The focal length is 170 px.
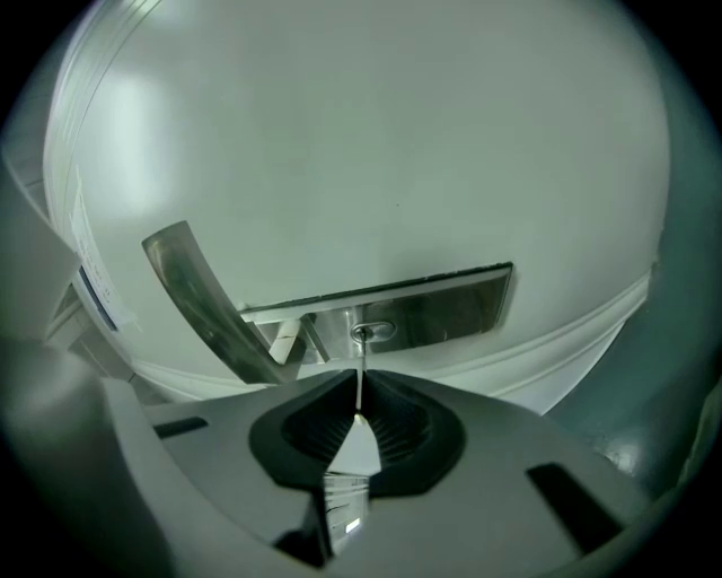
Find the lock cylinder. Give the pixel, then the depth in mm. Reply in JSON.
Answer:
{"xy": [371, 331], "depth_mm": 145}

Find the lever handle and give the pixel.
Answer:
(199, 297)

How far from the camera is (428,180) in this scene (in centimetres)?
9.3

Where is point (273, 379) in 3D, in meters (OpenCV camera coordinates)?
(-0.063, 0.066, 0.104)

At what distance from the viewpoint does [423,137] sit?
8.0 cm

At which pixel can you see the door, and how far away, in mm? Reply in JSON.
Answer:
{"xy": [395, 148], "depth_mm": 85}

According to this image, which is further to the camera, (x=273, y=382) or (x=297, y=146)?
(x=273, y=382)

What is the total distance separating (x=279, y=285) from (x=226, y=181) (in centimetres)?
9.1

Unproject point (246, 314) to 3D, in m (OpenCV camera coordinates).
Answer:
(-0.112, 0.026, 0.144)

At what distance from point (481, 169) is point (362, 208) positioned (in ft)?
0.280

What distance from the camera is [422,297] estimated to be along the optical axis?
0.128 metres

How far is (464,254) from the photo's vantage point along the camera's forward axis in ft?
0.385

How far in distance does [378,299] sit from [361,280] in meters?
0.020

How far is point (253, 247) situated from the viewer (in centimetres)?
11.8

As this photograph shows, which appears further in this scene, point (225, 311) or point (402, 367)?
point (402, 367)

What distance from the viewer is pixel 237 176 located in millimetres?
90

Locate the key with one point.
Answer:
[359,379]

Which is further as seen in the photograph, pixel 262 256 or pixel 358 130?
pixel 262 256

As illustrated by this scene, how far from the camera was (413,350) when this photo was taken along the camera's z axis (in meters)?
0.175

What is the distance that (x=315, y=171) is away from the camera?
0.303 feet

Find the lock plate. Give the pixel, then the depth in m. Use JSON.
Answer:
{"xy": [446, 301], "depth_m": 0.131}

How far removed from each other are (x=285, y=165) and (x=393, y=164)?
0.222ft
